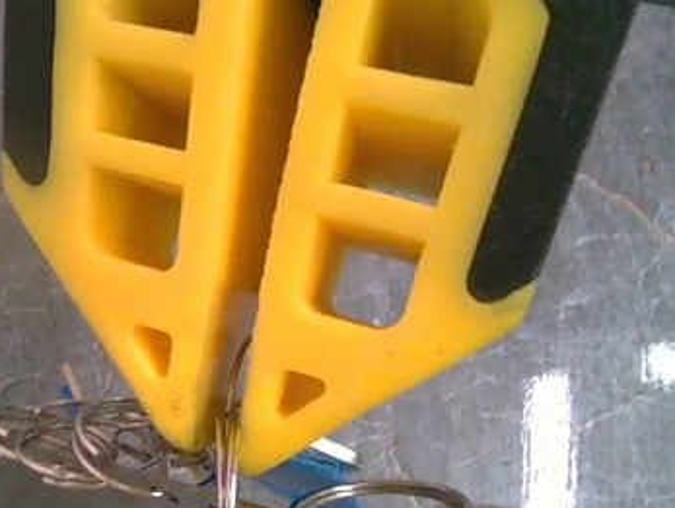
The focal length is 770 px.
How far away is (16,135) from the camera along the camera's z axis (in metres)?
0.08

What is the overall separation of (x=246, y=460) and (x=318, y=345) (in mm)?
17

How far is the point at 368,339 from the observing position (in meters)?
0.08

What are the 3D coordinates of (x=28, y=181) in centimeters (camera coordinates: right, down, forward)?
(-3.4, -0.8, 8.1)

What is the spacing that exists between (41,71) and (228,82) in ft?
0.07

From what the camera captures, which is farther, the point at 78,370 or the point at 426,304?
the point at 78,370

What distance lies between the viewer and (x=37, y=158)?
80 millimetres

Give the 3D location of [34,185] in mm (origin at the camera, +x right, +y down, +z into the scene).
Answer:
(-33, -8, 81)

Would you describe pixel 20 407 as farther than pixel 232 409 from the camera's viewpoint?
Yes

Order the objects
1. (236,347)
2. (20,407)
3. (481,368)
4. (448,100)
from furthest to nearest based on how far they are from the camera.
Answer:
1. (481,368)
2. (20,407)
3. (236,347)
4. (448,100)

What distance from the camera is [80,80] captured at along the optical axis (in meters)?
0.08

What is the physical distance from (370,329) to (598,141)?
260mm

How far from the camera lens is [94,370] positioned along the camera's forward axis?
0.23 metres

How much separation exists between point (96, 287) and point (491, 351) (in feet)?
0.64

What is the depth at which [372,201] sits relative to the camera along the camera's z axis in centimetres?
7.4

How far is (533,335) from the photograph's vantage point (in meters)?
0.27

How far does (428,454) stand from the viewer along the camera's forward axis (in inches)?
9.41
